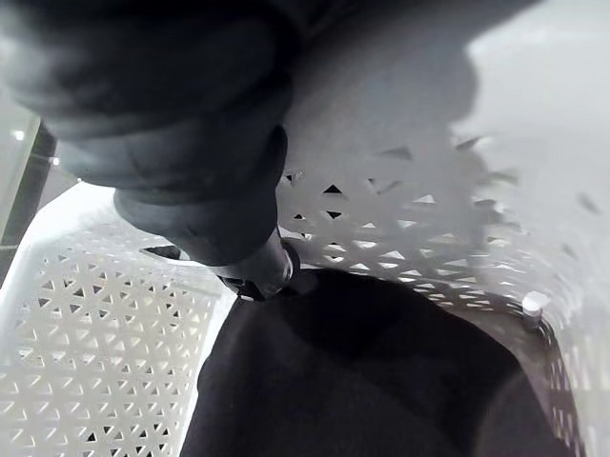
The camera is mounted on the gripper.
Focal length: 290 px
the black garment @ (362, 380) camera depth (mm) ... 157
range to the white basket @ (96, 352) (mm) ... 198
point-to-point distance the spot at pixel (479, 227)–the white basket @ (96, 352) (mm) ... 238
real distance the spot at pixel (221, 174) to the black garment @ (362, 380) (mm) ... 145
the spot at pixel (382, 166) z-depth (mm) ... 74
range to the spot at pixel (31, 283) (mm) ... 170
the spot at pixel (479, 227) camera distance (mm) ... 92
the spot at pixel (541, 260) observed depth (mm) ... 105
